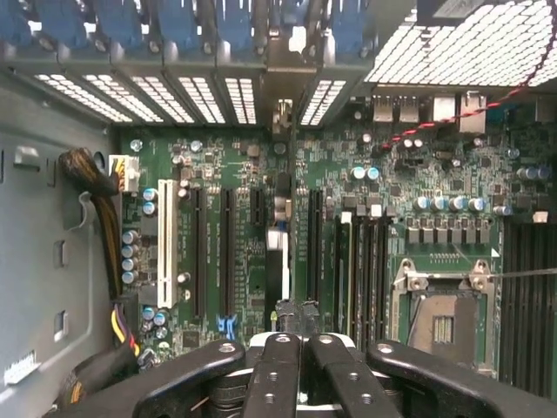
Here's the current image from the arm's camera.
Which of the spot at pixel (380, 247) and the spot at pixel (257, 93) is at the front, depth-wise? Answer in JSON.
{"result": "spot at pixel (257, 93)"}
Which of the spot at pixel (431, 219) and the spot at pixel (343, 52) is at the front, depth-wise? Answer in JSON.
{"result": "spot at pixel (343, 52)"}
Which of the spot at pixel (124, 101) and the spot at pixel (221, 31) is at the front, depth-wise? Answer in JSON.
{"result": "spot at pixel (221, 31)"}
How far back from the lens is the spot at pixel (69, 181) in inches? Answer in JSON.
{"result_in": 7.4}
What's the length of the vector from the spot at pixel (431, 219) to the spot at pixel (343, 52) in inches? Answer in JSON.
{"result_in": 6.2}
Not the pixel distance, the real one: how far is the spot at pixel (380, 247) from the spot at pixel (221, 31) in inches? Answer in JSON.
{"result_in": 7.0}
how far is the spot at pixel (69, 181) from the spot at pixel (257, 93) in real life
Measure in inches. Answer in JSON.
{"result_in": 4.6}
